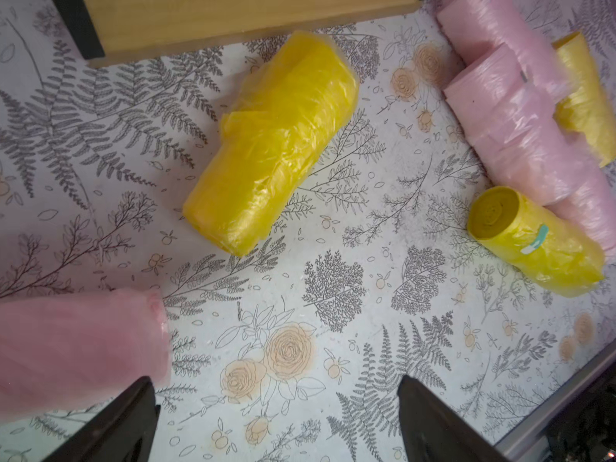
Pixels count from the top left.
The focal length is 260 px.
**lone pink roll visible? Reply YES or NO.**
YES

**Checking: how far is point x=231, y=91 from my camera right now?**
19.1 centimeters

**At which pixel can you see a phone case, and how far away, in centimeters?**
I don't see a phone case.

